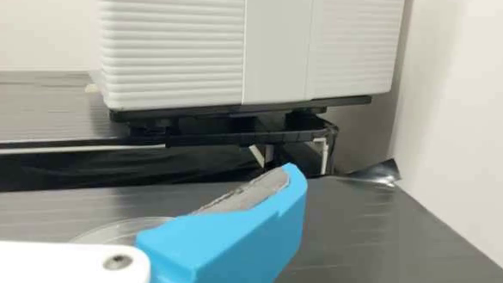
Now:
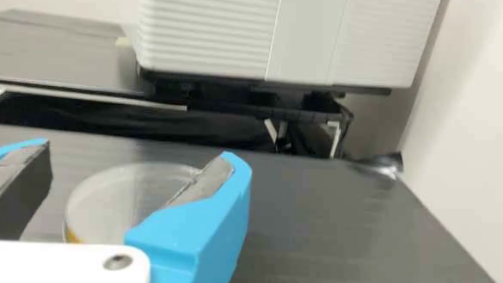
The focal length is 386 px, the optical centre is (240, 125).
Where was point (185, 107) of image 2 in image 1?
[163, 146]
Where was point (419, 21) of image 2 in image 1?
[387, 24]
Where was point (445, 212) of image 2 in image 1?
[449, 214]
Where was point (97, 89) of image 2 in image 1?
[67, 140]
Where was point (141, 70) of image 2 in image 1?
[111, 112]
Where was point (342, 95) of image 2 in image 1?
[324, 110]
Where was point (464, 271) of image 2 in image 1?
[490, 278]
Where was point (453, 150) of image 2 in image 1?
[445, 148]
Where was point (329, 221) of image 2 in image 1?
[332, 245]
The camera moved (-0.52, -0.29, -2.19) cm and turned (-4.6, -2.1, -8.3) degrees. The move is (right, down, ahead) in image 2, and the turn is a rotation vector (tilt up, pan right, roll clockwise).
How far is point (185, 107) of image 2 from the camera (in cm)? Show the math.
Same point in image 1: (163, 146)
Lens distortion: small
With the camera's turn undone = (163, 146) rotated by (4.6, 2.1, 8.3) degrees = (178, 105)
Parallax in x = 178 - 185 = -7 px, too small to triangulate
Estimated depth: about 49.6 cm
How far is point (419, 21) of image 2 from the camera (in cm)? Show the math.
Same point in image 1: (387, 24)
Lens distortion: small
With the camera's turn undone = (387, 24) rotated by (4.6, 2.1, 8.3) degrees = (423, 13)
Parallax in y = 13 - 21 = -8 px, too small to triangulate
Estimated depth: about 47.7 cm
